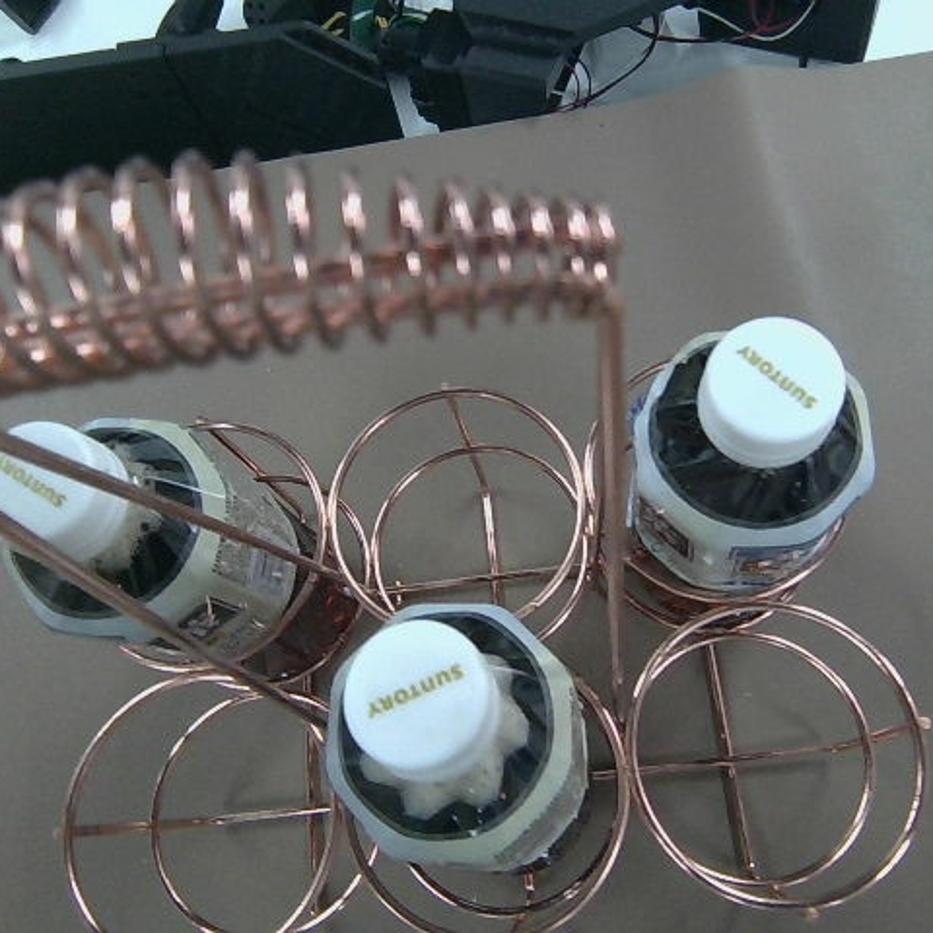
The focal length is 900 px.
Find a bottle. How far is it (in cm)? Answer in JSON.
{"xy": [455, 749], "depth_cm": 19.7}
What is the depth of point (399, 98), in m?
0.607
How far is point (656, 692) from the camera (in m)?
0.386
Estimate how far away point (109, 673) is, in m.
0.409
